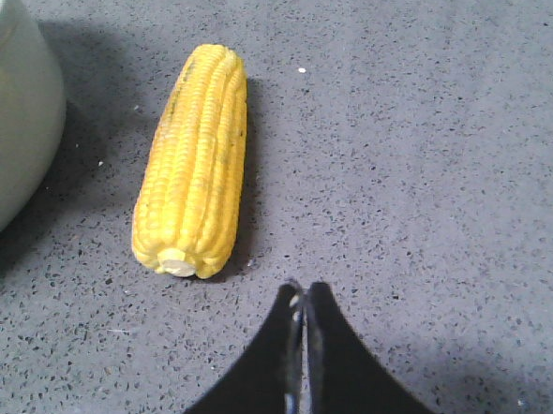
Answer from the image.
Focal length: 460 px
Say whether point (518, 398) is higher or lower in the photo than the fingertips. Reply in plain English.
In the photo, point (518, 398) appears lower than the fingertips.
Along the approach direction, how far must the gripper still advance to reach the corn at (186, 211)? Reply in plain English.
Close to 10 cm.
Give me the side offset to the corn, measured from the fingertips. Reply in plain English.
I'd say 5 cm left.
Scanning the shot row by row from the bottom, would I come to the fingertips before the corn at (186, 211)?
Yes.
